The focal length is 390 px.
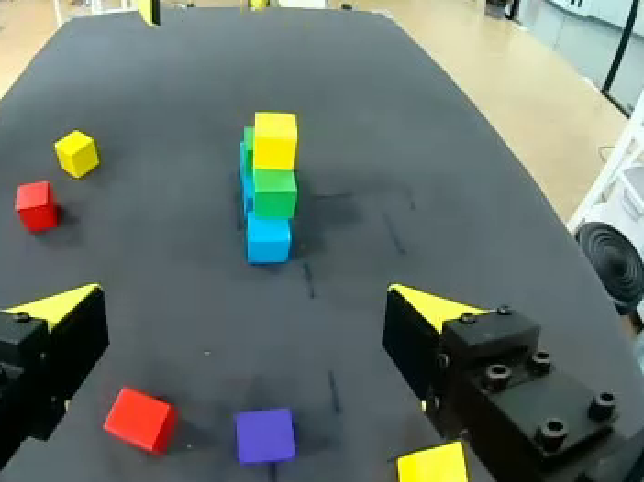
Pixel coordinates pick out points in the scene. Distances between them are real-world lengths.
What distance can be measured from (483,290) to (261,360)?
18.8 centimetres

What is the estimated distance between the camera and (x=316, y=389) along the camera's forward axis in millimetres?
244

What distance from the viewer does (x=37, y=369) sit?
61 millimetres

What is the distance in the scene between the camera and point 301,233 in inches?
12.76

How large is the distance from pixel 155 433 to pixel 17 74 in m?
2.497

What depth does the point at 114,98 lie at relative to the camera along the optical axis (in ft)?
1.333

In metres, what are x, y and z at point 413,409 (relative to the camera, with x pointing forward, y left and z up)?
(0.242, -0.064, -0.117)

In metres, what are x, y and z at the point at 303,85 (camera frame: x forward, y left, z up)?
(0.479, 0.021, 0.203)

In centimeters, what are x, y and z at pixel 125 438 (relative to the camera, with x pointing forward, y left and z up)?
(17.5, 10.0, -11.6)

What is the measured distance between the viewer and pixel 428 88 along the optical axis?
1.703 ft

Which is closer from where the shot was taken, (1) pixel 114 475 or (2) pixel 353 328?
(1) pixel 114 475

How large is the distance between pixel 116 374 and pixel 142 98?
0.341 metres

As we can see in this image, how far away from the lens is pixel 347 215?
344 millimetres

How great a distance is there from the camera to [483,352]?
0.235ft

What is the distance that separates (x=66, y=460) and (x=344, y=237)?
271 mm

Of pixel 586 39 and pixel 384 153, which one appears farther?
pixel 586 39

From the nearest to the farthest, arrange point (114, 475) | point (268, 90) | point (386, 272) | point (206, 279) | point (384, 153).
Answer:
point (114, 475) → point (206, 279) → point (386, 272) → point (384, 153) → point (268, 90)

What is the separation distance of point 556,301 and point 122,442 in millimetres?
357

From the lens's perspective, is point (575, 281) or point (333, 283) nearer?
point (333, 283)

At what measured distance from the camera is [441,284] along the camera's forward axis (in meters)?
0.310

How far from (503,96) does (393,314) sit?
253.2 centimetres

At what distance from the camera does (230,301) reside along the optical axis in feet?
0.900

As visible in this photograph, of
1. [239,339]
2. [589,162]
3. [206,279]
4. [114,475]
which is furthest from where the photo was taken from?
[589,162]
